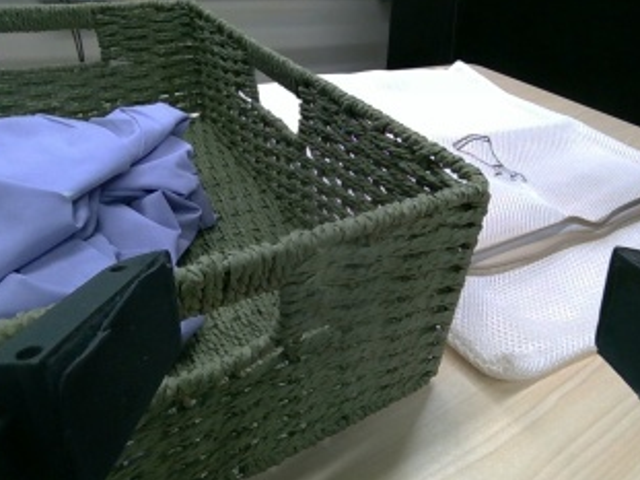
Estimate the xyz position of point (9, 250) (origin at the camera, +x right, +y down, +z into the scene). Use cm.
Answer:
(-14.0, 0.5, 20.6)

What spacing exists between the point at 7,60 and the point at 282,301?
4.814ft

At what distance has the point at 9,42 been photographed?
121.7cm

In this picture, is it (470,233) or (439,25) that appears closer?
(470,233)

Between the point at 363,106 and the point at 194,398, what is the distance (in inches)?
5.91

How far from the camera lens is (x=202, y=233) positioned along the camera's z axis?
1.034 ft

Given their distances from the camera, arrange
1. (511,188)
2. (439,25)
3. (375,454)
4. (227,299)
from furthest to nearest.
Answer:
1. (439,25)
2. (511,188)
3. (375,454)
4. (227,299)

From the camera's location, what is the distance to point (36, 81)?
1.268 ft

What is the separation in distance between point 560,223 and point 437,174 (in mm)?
219

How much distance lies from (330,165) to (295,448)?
0.490ft

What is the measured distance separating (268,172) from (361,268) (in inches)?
8.52

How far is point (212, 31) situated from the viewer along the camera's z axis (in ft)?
1.250

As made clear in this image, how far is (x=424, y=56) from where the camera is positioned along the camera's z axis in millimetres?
1526

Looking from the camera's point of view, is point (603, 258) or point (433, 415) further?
point (603, 258)

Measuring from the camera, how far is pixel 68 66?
15.59 inches

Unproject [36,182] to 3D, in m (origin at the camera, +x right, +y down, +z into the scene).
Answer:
(-0.140, -0.029, 0.226)

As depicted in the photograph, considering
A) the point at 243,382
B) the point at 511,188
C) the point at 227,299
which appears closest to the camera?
the point at 227,299

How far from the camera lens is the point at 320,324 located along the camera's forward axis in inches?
6.27

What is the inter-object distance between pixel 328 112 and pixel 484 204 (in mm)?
113

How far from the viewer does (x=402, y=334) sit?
190 mm

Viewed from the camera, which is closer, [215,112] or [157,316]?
[157,316]

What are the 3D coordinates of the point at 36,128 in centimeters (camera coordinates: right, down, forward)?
(-17.0, -6.7, 27.4)

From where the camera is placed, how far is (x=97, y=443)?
0.067 meters
